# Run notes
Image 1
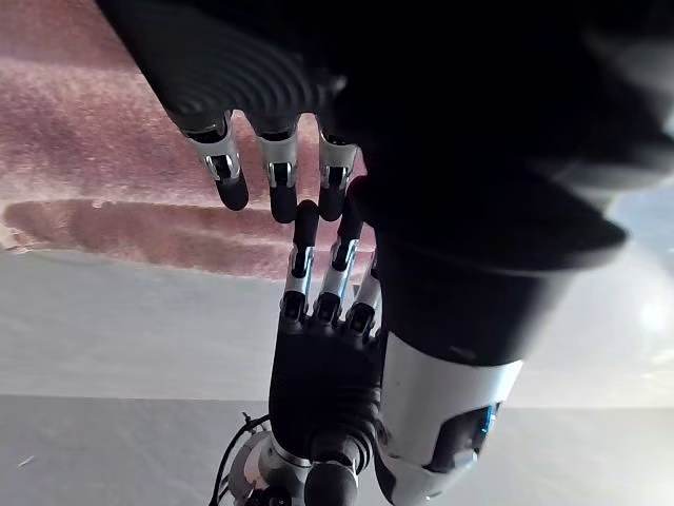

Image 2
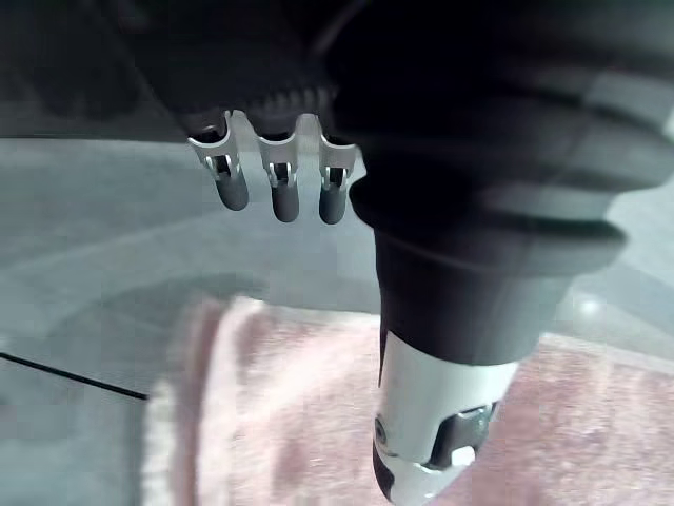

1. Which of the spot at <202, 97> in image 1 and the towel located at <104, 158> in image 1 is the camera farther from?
the towel located at <104, 158> in image 1
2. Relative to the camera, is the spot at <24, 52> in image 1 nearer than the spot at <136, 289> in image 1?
yes
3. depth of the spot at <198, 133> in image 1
approximately 128 mm
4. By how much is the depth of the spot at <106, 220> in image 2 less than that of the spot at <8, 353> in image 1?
286 mm
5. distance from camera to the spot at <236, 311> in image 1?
approximately 441 mm
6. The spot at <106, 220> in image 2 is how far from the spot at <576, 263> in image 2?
approximately 293 mm
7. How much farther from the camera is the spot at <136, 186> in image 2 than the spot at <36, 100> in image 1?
87 mm
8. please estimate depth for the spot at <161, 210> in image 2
approximately 240 mm
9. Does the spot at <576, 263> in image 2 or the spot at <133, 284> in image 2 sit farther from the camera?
the spot at <133, 284> in image 2
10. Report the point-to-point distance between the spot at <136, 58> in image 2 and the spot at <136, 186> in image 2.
approximately 205 mm
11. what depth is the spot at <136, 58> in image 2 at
approximately 74 mm
